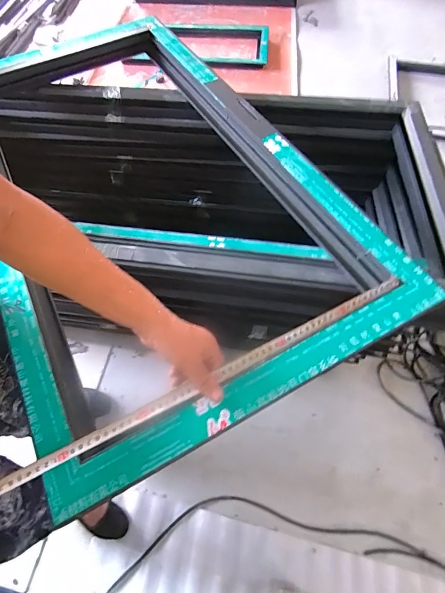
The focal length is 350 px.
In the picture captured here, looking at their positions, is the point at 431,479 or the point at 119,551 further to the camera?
the point at 431,479

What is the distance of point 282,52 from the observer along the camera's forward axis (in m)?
2.31

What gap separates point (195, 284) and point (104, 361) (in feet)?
2.79

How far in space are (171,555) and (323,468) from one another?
0.53m

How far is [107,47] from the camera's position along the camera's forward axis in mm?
834

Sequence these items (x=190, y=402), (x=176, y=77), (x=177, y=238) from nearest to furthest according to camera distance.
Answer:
1. (x=190, y=402)
2. (x=177, y=238)
3. (x=176, y=77)

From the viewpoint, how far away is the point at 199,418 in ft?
1.48

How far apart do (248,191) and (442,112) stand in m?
1.65

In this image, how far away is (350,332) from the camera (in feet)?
1.69

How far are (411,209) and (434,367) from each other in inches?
27.28

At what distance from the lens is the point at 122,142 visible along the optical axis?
935 millimetres

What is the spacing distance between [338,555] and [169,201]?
3.803 ft

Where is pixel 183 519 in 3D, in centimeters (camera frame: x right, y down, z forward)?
(-14.1, 63.8, 115.1)

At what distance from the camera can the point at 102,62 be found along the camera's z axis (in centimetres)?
84.3

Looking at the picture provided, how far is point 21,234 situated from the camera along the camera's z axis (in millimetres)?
340

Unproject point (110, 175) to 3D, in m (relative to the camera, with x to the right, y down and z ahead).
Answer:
(-0.379, -0.414, 1.061)

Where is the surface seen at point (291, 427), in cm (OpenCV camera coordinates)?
(20.5, 41.2, 131.9)

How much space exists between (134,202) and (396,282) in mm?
900

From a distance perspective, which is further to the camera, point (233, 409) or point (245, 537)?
point (245, 537)

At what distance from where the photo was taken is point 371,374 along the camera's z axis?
142.0 cm

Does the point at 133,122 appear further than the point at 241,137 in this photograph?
Yes

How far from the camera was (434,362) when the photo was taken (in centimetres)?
140.3

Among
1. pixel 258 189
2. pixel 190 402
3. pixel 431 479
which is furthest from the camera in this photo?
pixel 431 479
